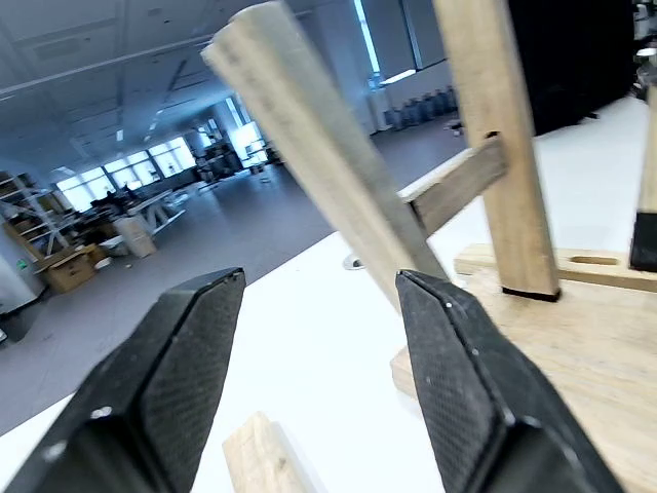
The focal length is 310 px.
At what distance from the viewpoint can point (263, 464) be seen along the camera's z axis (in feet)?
0.636

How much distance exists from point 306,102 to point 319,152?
0.018m

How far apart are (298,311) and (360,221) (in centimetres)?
25.5

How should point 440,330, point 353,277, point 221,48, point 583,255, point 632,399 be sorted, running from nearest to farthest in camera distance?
point 440,330
point 221,48
point 632,399
point 583,255
point 353,277

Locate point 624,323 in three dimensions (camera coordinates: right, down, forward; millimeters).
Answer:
(178, 36, 186)

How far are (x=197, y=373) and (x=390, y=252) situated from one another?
98 mm

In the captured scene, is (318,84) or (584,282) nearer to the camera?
(318,84)

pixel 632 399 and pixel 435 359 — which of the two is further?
pixel 632 399

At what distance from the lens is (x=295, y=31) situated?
11.1cm

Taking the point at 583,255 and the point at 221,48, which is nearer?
the point at 221,48

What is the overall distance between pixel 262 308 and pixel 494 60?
34.3 centimetres

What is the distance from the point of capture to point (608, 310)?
197 millimetres

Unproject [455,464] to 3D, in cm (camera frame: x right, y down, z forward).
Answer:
(2.5, 4.0, 6.2)

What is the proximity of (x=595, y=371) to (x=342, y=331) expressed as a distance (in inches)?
7.73

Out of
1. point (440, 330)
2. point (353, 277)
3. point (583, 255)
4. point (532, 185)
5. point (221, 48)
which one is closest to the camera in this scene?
point (440, 330)

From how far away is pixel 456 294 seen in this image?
0.073m

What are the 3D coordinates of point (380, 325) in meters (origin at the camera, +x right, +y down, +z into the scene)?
(0.051, 0.061, 0.303)

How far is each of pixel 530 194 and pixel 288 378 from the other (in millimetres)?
238

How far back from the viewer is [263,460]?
19.6 centimetres

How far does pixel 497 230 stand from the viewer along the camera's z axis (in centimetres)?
22.7

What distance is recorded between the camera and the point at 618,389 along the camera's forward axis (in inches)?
6.11

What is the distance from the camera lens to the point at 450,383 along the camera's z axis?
64 mm

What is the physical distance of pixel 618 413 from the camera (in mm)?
146
